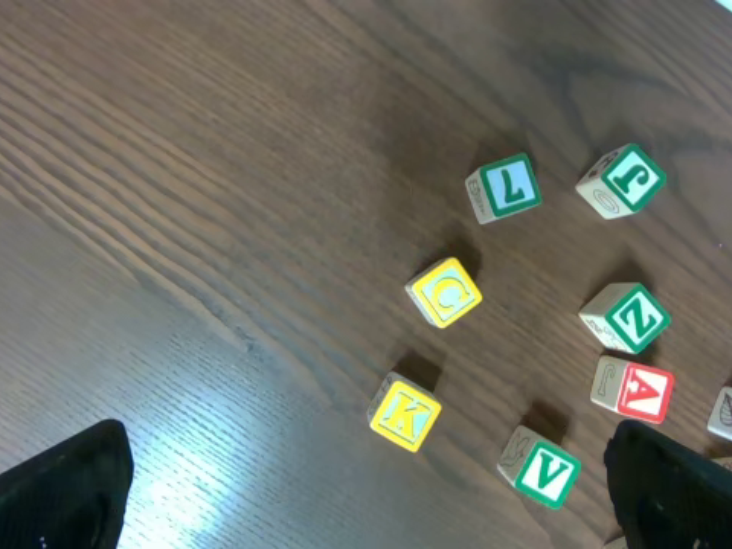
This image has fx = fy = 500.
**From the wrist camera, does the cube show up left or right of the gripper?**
right

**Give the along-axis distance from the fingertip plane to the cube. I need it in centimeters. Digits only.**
15.2

